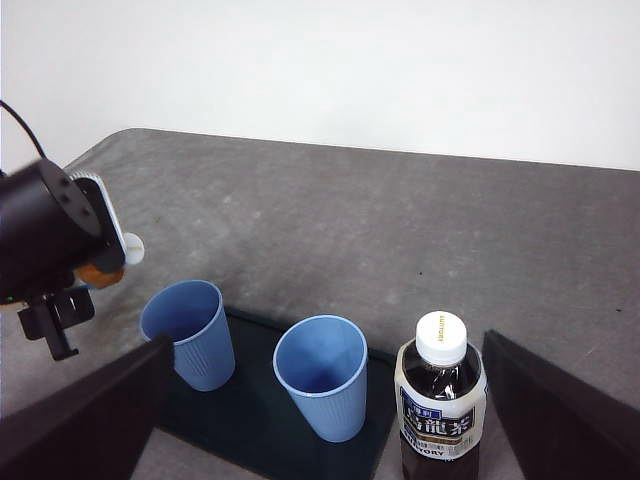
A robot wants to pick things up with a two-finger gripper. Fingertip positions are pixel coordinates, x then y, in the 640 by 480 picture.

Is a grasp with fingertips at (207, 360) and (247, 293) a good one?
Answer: No

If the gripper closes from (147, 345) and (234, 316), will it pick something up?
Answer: Yes

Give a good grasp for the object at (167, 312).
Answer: [[147, 348], [229, 304]]

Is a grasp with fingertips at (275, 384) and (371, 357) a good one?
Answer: Yes

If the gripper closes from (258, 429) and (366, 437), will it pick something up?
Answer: No

